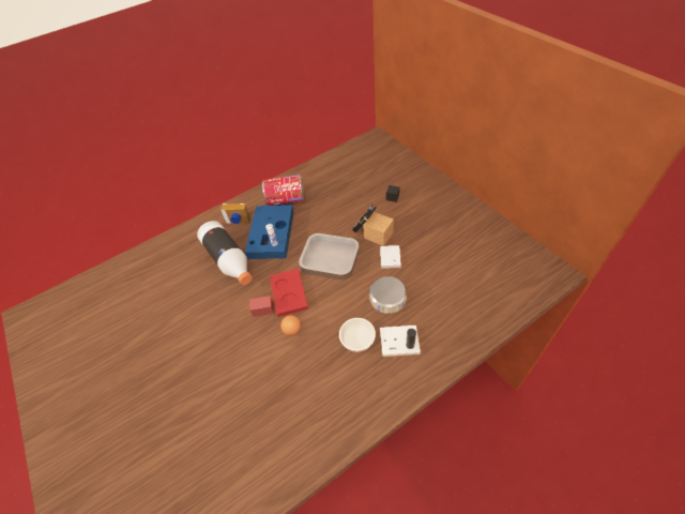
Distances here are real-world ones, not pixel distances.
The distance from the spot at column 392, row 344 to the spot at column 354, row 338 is 83 millimetres.
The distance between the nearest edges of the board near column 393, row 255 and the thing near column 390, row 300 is 46 millimetres.
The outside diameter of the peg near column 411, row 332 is 19 millimetres.
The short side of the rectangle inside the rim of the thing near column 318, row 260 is 104 millimetres.
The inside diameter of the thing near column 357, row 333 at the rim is 72 millimetres.
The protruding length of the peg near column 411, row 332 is 58 millimetres.
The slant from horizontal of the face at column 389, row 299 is 2°.
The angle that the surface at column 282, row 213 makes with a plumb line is 90°.
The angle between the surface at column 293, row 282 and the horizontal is 1°.
